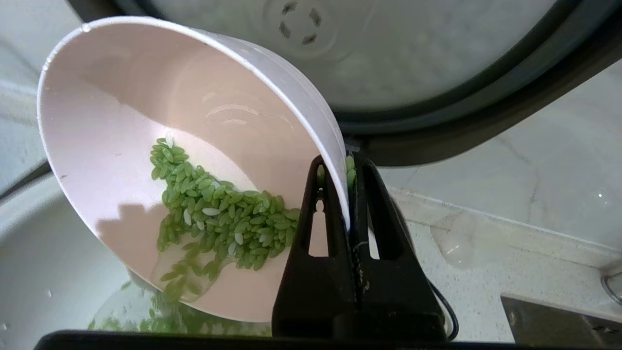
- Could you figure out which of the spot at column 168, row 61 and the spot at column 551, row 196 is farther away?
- The spot at column 551, row 196
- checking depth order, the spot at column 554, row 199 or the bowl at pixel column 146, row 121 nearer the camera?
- The bowl at pixel column 146, row 121
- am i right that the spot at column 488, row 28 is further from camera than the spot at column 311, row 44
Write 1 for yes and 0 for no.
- 0
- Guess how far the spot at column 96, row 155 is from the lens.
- 17.0 cm
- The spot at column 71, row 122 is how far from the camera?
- 15.3 cm
